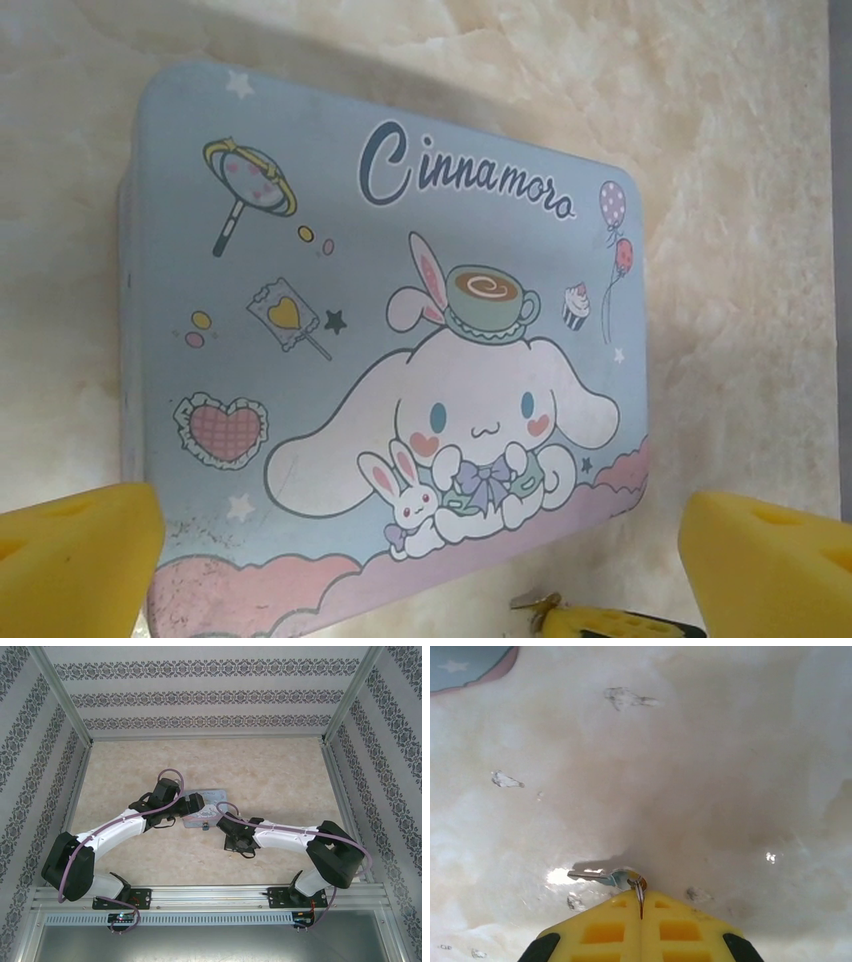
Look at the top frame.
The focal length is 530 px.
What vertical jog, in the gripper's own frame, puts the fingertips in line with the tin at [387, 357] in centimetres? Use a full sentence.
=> The up/down move of the end effector in its own frame that lines it up with the tin at [387, 357] is 0.5 centimeters up.
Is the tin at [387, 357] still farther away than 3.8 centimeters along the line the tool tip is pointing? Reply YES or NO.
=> YES
